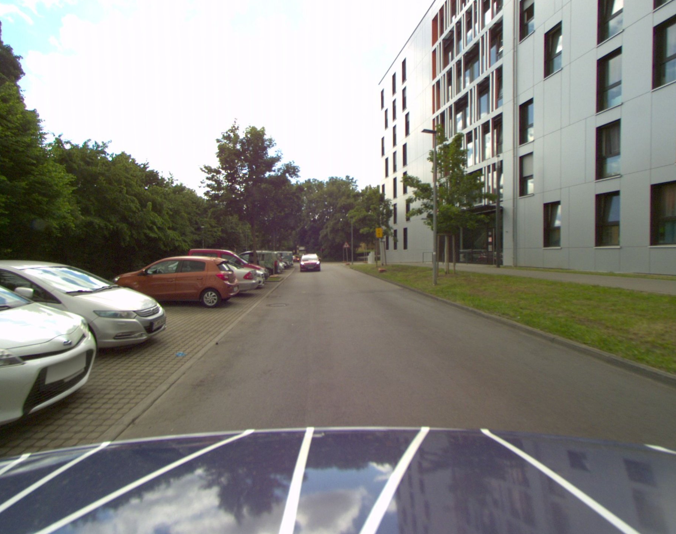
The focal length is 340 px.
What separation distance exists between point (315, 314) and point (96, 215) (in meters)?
14.2

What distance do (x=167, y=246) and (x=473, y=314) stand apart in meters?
20.1

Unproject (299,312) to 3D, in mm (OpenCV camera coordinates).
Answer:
(-1194, 1312, 9934)

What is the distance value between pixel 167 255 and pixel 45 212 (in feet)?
47.8

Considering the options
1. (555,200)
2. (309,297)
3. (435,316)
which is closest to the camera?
(435,316)

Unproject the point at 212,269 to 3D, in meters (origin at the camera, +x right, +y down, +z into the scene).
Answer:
(-3.71, 0.06, 9.68)

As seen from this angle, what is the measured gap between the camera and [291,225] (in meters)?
43.9

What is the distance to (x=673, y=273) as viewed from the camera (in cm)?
1263

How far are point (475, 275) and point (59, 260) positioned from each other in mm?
19349

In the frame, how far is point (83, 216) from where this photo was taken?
15.7 meters

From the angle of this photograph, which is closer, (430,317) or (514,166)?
(430,317)

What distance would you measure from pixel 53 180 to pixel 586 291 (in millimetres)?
17499

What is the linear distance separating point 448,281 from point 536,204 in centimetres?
789

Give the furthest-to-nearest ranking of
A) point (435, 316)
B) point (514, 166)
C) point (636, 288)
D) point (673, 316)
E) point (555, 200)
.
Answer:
point (514, 166) > point (555, 200) > point (636, 288) > point (435, 316) > point (673, 316)

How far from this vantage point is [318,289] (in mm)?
16043

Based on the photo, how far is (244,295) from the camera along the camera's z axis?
1226 cm

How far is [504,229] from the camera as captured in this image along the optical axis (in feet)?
67.8

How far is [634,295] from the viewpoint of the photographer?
871 centimetres

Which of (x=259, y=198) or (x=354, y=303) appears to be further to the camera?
(x=259, y=198)

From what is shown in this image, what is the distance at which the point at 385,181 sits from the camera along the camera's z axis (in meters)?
40.2

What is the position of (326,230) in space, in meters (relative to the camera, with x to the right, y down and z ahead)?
(-2.76, -7.37, 68.92)

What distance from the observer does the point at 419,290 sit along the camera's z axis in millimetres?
13370

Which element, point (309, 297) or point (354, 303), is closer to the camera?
point (354, 303)
